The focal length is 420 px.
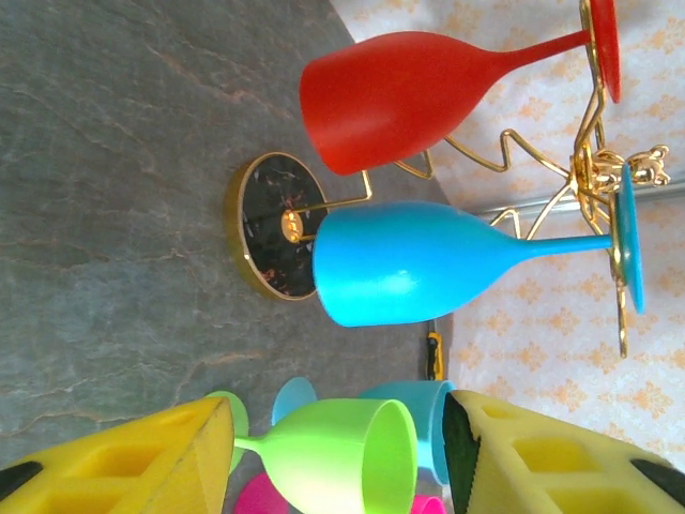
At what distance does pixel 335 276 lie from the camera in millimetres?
255

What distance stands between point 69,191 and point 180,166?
9.7cm

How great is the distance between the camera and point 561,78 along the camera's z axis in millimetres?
674

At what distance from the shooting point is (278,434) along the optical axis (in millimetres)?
288

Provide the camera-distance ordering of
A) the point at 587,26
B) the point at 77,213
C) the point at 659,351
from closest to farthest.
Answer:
the point at 587,26, the point at 77,213, the point at 659,351

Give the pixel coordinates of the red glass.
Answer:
[396,96]

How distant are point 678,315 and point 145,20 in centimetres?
91.7

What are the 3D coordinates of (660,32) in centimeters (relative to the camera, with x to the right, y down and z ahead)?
(45.4, -31.6, 58.7)

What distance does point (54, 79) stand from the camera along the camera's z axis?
27.6 cm

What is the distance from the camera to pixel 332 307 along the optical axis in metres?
0.27

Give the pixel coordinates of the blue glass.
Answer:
[419, 262]

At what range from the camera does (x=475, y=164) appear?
35.05 inches

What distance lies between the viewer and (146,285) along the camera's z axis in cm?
31.7

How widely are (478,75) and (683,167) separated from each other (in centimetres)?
82.0

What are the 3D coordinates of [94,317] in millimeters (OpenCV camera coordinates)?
(-164, 40, 282)

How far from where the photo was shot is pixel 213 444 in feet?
0.26

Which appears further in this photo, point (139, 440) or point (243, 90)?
point (243, 90)

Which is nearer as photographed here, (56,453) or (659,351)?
(56,453)

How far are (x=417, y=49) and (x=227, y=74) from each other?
9.44 inches
